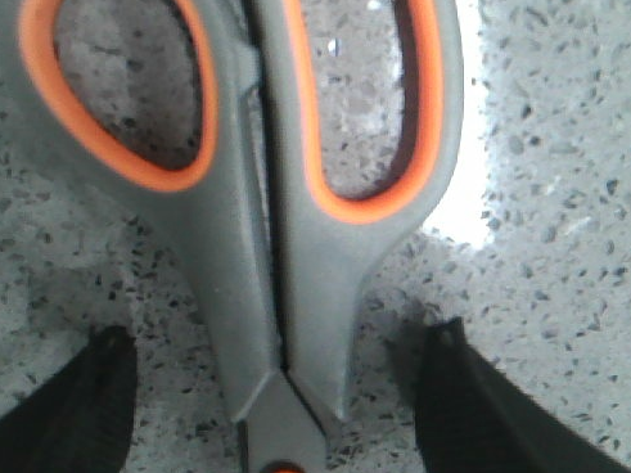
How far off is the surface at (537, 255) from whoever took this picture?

12.4 cm

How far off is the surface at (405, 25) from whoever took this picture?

11.4 cm

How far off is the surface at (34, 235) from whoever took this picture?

11.9 cm

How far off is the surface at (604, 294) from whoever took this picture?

12.6 cm

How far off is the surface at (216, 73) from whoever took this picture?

10.6 cm

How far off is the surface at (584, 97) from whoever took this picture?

11.8 cm

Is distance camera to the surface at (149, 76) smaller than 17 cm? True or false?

true

